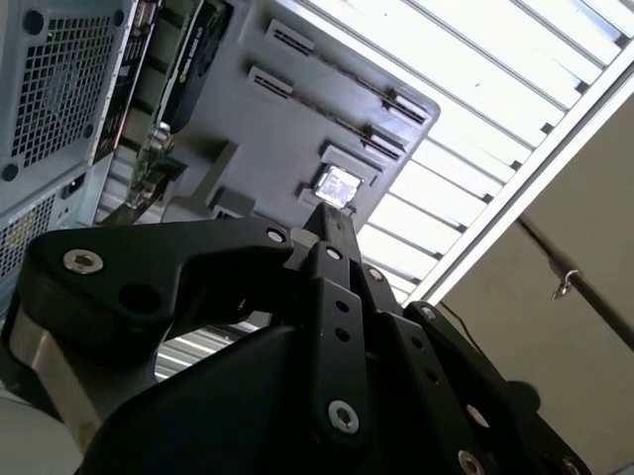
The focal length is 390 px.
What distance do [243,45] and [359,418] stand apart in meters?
0.312

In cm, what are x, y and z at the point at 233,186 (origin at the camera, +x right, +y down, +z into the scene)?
(-7.9, -4.8, 37.4)

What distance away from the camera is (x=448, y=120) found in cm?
34.6

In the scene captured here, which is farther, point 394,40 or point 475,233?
point 475,233

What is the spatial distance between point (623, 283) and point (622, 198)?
13.75 inches

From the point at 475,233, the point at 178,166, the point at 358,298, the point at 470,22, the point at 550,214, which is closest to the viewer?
the point at 358,298

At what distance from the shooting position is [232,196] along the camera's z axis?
36.7 cm

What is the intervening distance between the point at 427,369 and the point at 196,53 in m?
0.242

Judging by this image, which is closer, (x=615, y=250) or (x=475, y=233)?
(x=475, y=233)

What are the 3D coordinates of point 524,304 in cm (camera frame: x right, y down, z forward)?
(80.7, 26.2, 150.7)

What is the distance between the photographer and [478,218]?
1.303ft

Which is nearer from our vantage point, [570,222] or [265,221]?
[265,221]

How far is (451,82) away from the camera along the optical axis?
1.082ft

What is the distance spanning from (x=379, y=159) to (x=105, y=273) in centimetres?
31.1

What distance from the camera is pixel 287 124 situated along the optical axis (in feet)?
1.120

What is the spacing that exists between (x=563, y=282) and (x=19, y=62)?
62.1 cm

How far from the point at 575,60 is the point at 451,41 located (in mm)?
106

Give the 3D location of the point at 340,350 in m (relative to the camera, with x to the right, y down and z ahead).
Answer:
(0.005, 0.022, 0.077)

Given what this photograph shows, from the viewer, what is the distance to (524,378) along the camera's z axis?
5.694 ft

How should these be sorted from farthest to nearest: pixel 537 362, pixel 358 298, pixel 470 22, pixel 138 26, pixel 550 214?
pixel 537 362 → pixel 550 214 → pixel 470 22 → pixel 138 26 → pixel 358 298

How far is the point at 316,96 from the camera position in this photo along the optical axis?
0.329 metres

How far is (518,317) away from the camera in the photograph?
1542 mm

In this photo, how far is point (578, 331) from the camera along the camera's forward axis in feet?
5.193
